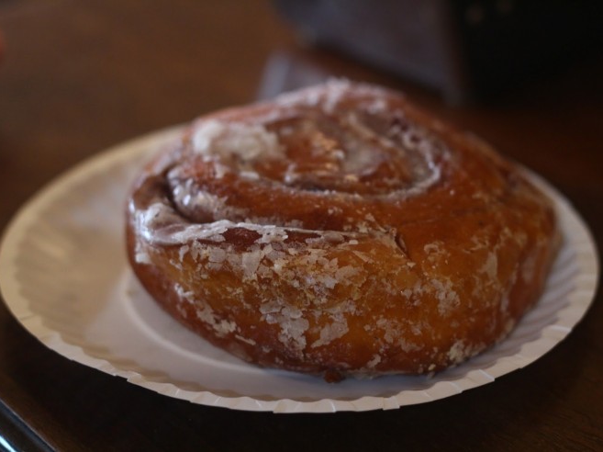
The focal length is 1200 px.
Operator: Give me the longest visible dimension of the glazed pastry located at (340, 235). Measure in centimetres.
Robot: My estimate is 12.2 centimeters.
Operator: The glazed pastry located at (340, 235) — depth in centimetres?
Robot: Close to 33.4 centimeters.
